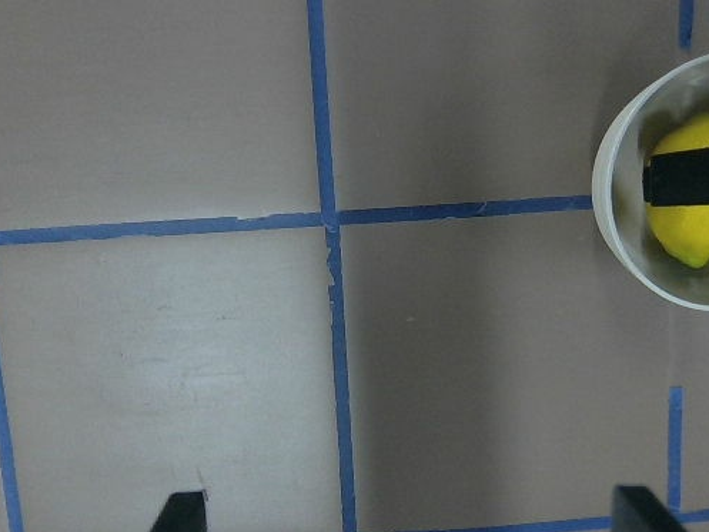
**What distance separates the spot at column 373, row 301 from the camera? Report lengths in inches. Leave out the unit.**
18.1

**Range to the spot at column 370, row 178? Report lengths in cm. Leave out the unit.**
44.6

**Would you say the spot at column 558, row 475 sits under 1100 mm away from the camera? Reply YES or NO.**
YES

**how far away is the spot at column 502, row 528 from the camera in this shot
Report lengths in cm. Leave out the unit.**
48.9

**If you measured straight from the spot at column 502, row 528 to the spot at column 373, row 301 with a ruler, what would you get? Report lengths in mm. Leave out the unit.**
197

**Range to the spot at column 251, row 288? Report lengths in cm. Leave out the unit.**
45.6

